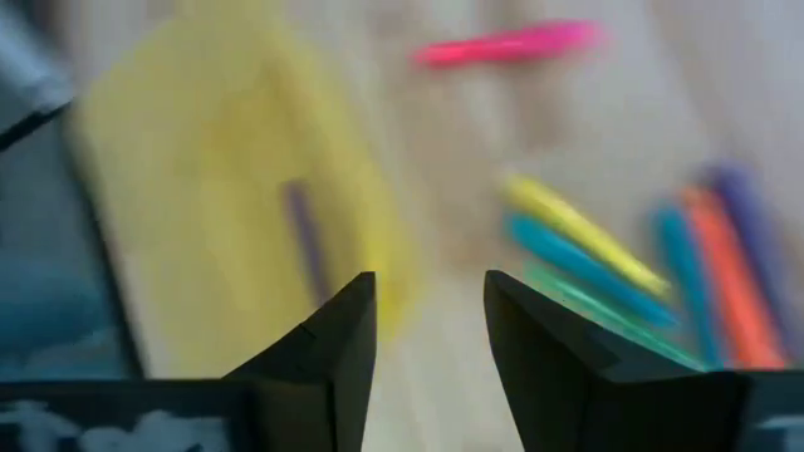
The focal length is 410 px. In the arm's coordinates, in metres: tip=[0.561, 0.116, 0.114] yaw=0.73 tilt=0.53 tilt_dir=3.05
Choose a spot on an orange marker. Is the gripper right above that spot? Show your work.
Orange marker: pixel (741, 303)
Spot straight below the gripper: (500, 263)
Gap right in the image ≈ 0.103 m
Gap up in the image ≈ -0.014 m
Image right, in the arm's axes = (cos(yaw), sin(yaw)) = (cos(0.73), sin(0.73)) = (0.745, 0.667)
Image up, in the arm's axes = (-sin(yaw), cos(yaw)) = (-0.667, 0.745)
Move = gap right × image right + gap up × image up = 0.103 × (0.745, 0.667) + (-0.014) × (-0.667, 0.745) = (0.086, 0.058) m
Target = tip + move = (0.561, 0.116) + (0.086, 0.058) = (0.647, 0.174) m
Distance to move = √(0.086² + 0.058²) = 0.104 m
Lined up (within 0.02 m)? 0.104 ≥ 0.02, so no
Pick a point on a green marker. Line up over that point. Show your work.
Green marker: pixel (548, 283)
Spot straight below the gripper: (500, 263)
Gap right in the image ≈ 0.023 m
Gap up in the image ≈ -0.009 m
Image right, in the arm's axes = (cos(yaw), sin(yaw)) = (cos(0.73), sin(0.73)) = (0.745, 0.667)
Image up, in the arm's axes = (-sin(yaw), cos(yaw)) = (-0.667, 0.745)
Move = gap right × image right + gap up × image up = 0.023 × (0.745, 0.667) + (-0.009) × (-0.667, 0.745) = (0.023, 0.009) m
Target = tip + move = (0.561, 0.116) + (0.023, 0.009) = (0.584, 0.125) m
Distance to move = √(0.023² + 0.009²) = 0.025 m
Already lined up (within 0.02 m)? 0.025 ≥ 0.02, so no
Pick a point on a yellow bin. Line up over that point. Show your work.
Yellow bin: pixel (214, 123)
Spot straight below the gripper: (500, 263)
Gap right in the image ≈ -0.182 m
Gap up in the image ≈ 0.086 m
Image right, in the arm's axes = (cos(yaw), sin(yaw)) = (cos(0.73), sin(0.73)) = (0.745, 0.667)
Image up, in the arm's axes = (-sin(yaw), cos(yaw)) = (-0.667, 0.745)
Move = gap right × image right + gap up × image up = -0.182 × (0.745, 0.667) + 0.086 × (-0.667, 0.745) = (-0.193, -0.057) m
Target = tip + move = (0.561, 0.116) + (-0.193, -0.057) = (0.368, 0.059) m
Distance to move = √((-0.193)² + (-0.057)²) = 0.201 m
Already lined up (within 0.02 m)? 0.201 ≥ 0.02, so no
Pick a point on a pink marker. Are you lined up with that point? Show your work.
Pink marker: pixel (554, 38)
Spot straight below the gripper: (500, 263)
Gap right in the image ≈ 0.027 m
Gap up in the image ≈ 0.111 m
Image right, in the arm's axes = (cos(yaw), sin(yaw)) = (cos(0.73), sin(0.73)) = (0.745, 0.667)
Image up, in the arm's axes = (-sin(yaw), cos(yaw)) = (-0.667, 0.745)
Move = gap right × image right + gap up × image up = 0.027 × (0.745, 0.667) + 0.111 × (-0.667, 0.745) = (-0.054, 0.101) m
Target = tip + move = (0.561, 0.116) + (-0.054, 0.101) = (0.507, 0.217) m
Distance to move = √((-0.054)² + 0.101²) = 0.115 m
Lined up (within 0.02 m)? 0.115 ≥ 0.02, so no
